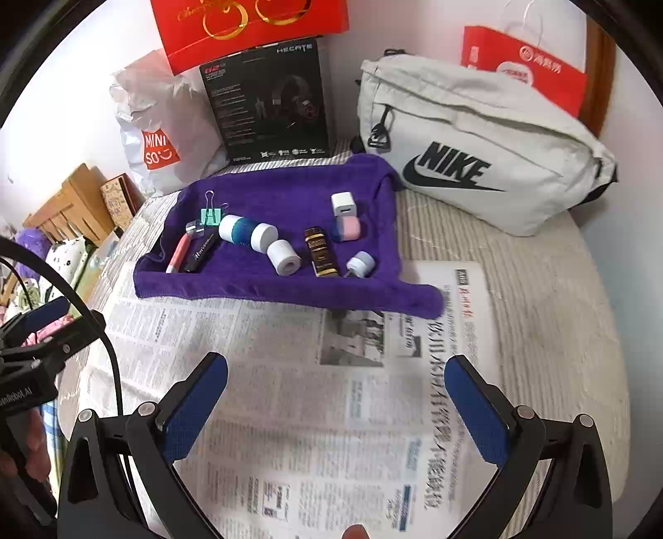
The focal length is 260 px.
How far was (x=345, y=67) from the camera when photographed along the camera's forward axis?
1.129 ft

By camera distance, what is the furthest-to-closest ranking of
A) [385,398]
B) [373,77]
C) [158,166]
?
[158,166] > [373,77] > [385,398]

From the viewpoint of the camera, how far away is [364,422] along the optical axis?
19.6cm

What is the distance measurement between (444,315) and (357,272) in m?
0.101

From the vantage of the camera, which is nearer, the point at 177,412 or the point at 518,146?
the point at 177,412

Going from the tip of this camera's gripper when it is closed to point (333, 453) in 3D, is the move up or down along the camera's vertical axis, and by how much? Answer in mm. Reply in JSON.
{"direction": "down", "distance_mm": 108}

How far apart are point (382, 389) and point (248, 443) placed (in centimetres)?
13.4

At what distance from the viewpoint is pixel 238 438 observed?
0.191 metres

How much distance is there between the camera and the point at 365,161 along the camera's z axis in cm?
34.9

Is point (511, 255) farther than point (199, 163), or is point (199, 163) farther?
point (199, 163)

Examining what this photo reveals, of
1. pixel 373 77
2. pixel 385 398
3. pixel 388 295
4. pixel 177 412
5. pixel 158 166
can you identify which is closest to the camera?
pixel 177 412

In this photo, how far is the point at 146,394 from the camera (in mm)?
214

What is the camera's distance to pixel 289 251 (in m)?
0.272

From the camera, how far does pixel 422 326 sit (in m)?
0.243

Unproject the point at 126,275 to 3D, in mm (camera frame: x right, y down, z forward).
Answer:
(-353, -10, 322)

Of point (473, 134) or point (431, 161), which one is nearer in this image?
point (473, 134)

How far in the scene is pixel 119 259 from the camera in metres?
0.359

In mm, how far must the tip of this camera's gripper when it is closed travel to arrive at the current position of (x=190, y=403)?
78

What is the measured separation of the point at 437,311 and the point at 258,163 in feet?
1.404

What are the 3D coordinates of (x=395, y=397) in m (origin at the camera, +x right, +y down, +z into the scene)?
(0.052, 0.103, 0.207)

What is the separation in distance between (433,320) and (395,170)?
22.1cm

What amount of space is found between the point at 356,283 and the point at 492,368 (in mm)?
160

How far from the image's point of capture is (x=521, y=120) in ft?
0.648

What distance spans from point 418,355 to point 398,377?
0.097ft

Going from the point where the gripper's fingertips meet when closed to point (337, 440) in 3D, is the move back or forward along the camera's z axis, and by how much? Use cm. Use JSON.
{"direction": "forward", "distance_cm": 5.9}

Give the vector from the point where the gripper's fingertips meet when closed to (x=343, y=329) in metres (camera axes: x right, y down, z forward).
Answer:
(0.005, 0.011, 0.123)

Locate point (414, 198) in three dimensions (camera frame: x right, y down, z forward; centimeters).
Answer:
(11.5, -12.4, 35.5)
